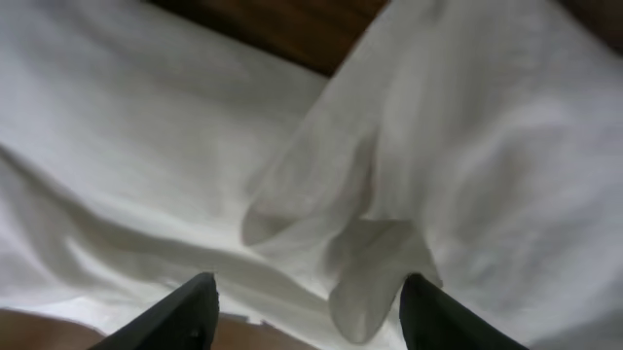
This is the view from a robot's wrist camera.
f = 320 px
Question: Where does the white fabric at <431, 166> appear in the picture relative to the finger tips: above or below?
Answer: Above.

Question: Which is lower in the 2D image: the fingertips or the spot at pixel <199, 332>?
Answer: The spot at pixel <199, 332>.

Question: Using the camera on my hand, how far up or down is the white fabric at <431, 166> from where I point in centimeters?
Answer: 2.8 cm up.

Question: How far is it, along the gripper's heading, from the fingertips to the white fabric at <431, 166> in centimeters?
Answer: 2.9 cm.

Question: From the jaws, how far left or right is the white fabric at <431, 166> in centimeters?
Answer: 4.3 cm right.

